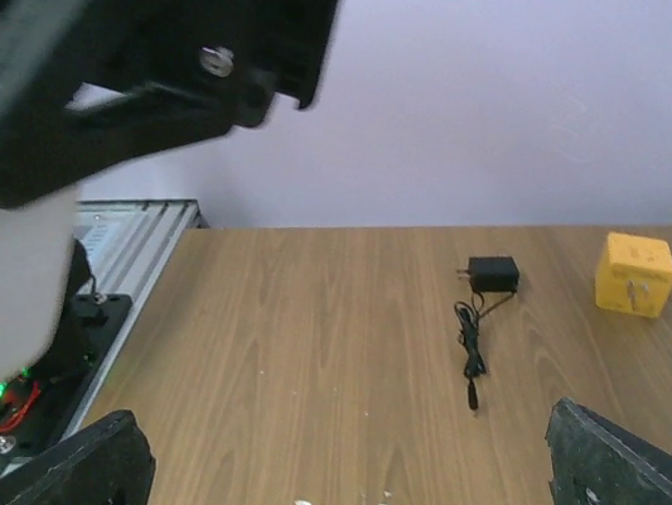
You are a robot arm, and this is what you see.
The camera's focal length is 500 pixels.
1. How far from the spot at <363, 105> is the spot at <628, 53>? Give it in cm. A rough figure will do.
about 32 centimetres
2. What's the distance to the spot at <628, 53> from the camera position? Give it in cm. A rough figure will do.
about 57 centimetres
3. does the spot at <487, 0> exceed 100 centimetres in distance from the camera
no
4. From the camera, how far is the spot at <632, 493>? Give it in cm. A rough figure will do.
about 7 centimetres
